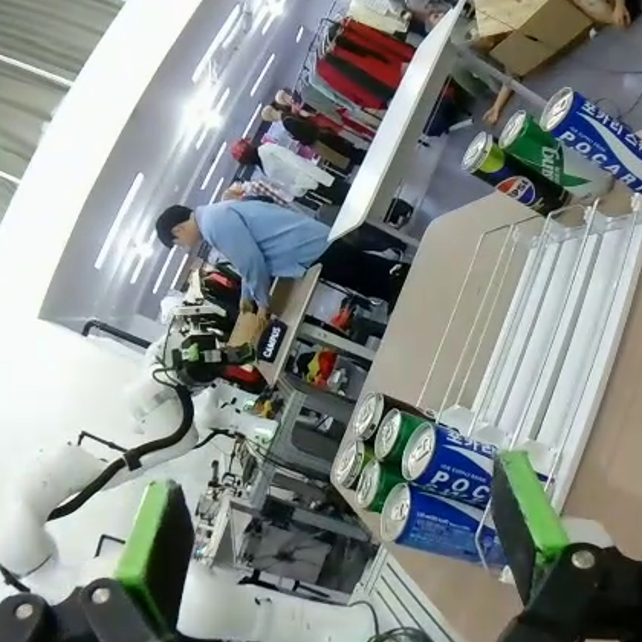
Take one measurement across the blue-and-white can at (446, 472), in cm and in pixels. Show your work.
True span ≈ 5.5 cm
Edges: (439, 495), (460, 434)
Span in the image = √((460 - 439)² + (495 - 434)²) = 65 px
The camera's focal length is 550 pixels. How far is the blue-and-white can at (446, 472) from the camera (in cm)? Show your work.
Distance from the camera = focal length · true span / span in the image = 550 · 5.5 / 65 = 46.5 cm
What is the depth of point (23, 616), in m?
0.078
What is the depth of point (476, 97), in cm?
421.1
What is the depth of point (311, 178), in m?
4.241
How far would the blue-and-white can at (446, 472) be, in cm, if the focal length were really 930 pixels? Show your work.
Distance from the camera = focal length · true span / span in the image = 930 · 5.5 / 65 = 78.7 cm
